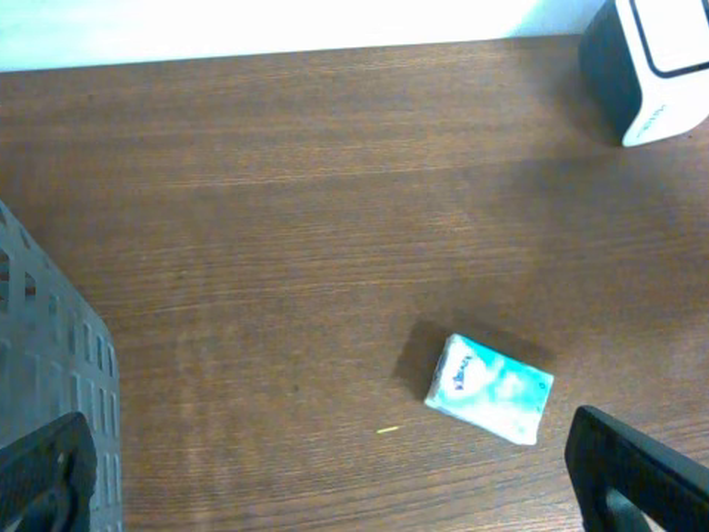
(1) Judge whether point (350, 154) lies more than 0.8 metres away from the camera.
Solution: No
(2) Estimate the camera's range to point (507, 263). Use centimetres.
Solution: Roughly 40.5 centimetres from the viewpoint.
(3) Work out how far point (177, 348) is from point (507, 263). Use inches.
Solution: Around 10.7 inches, point to point.
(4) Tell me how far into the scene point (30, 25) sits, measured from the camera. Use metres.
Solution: The camera is 0.413 metres from point (30, 25).
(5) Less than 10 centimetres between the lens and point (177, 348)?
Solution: No
